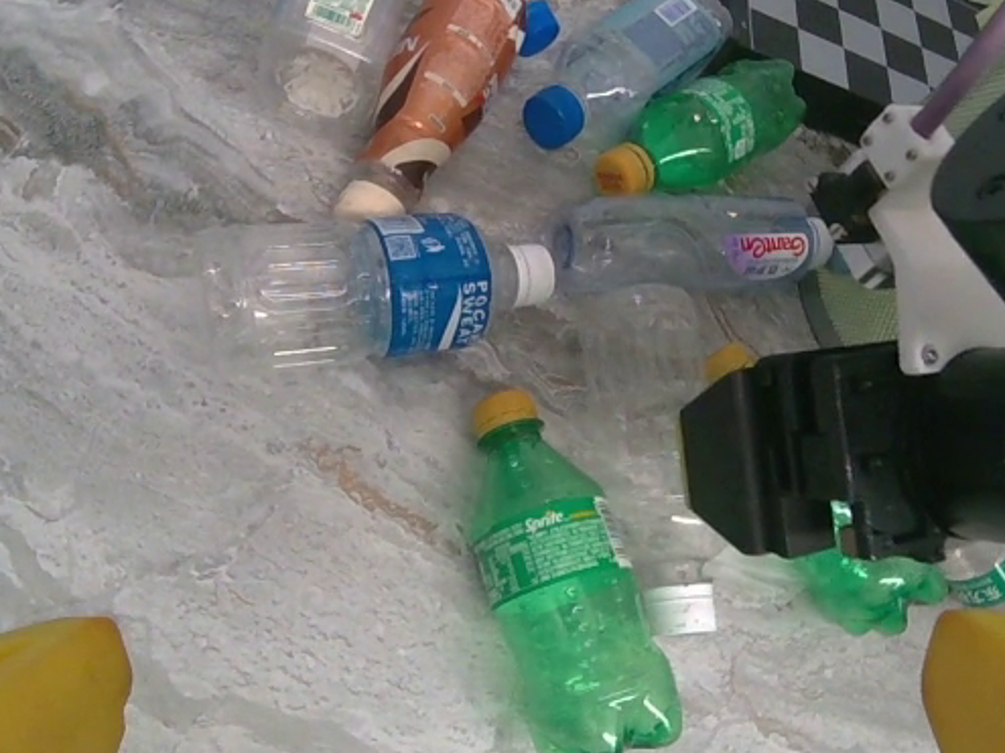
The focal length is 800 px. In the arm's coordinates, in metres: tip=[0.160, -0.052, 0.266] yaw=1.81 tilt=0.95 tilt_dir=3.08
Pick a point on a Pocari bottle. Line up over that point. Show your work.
Pocari bottle: at (400, 289)
Going straight down, the gripper lands at: (274, 711)
Offset right in the image ≈ 0.024 m
Offset up in the image ≈ 0.162 m
Image right, in the arm's axes = (cos(yaw), sin(yaw)) = (cos(1.81), sin(1.81)) = (-0.237, 0.972)
Image up, in the arm's axes = (-sin(yaw), cos(yaw)) = (-0.972, -0.237)
Move = offset right · image right + offset up · image up = 0.024 · (-0.237, 0.972) + 0.162 · (-0.972, -0.237) = (-0.163, -0.015) m
Target = tip + move = (0.160, -0.052) + (-0.163, -0.015) = (-0.003, -0.067) m
Distance to move = √((-0.163)² + (-0.015)²) = 0.164 m
Lined up already (within 0.02 m)? 0.164 ≥ 0.02, so no
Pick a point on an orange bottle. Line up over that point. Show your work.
Orange bottle: at (451, 65)
Going straight down, the gripper lands at: (274, 711)
Offset right in the image ≈ 0.042 m
Offset up in the image ≈ 0.295 m
Image right, in the arm's axes = (cos(yaw), sin(yaw)) = (cos(1.81), sin(1.81)) = (-0.237, 0.972)
Image up, in the arm's axes = (-sin(yaw), cos(yaw)) = (-0.972, -0.237)
Move = offset right · image right + offset up · image up = 0.042 · (-0.237, 0.972) + 0.295 · (-0.972, -0.237) = (-0.297, -0.029) m
Target = tip + move = (0.160, -0.052) + (-0.297, -0.029) = (-0.137, -0.081) m
Distance to move = √((-0.297)² + (-0.029)²) = 0.298 m
Lined up already (within 0.02 m)? 0.298 ≥ 0.02, so no
